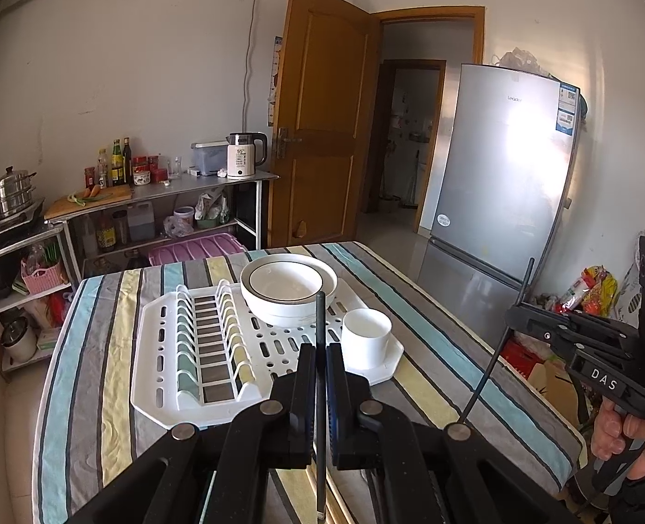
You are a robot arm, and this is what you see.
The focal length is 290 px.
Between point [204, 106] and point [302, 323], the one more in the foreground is point [302, 323].
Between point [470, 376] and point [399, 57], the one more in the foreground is point [470, 376].
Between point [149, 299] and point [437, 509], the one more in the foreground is point [437, 509].
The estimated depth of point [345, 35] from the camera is 55.0 inches.
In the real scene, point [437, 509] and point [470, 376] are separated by 17.0 inches, point to point.
